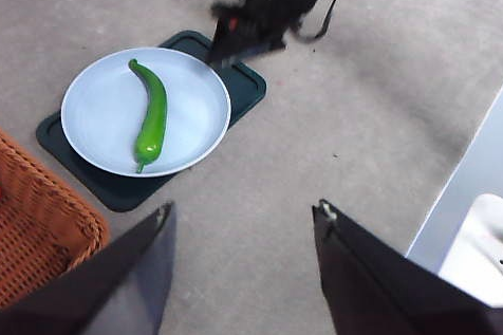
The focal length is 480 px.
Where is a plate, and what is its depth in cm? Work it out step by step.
Position in the image: (104, 108)
Edges: (61, 112), (229, 112)
Size in the image = 229 - 61 = 168 px
True size ~ 20.3 cm
Distance = focal length * true size / size in the image = 480 * 20.3 / 168 = 58.0 cm
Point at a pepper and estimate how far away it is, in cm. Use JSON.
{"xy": [150, 137], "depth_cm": 56.2}
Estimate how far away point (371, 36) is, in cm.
74.9
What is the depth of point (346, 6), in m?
0.786
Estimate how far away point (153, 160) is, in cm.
56.3
